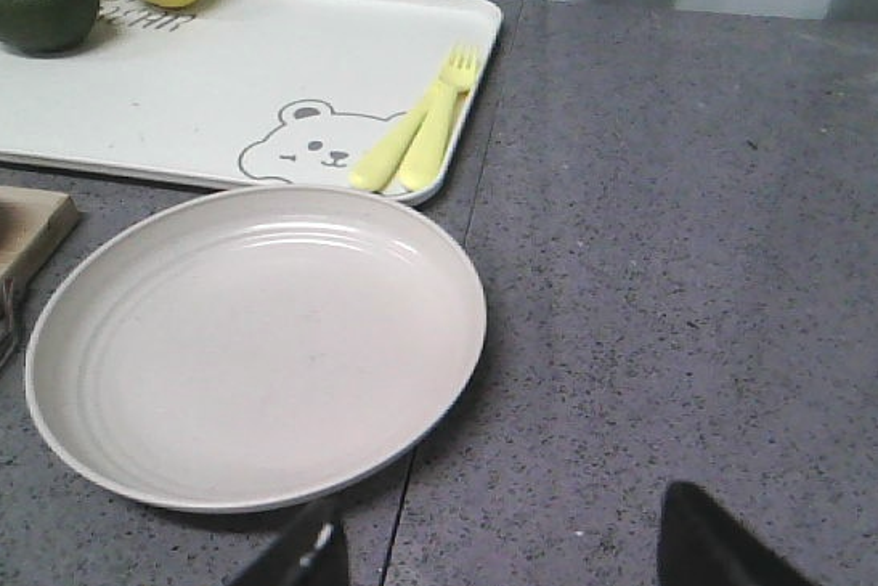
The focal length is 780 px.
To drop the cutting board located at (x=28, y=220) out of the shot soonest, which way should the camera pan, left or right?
right
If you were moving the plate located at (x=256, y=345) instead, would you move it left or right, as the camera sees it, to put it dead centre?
right
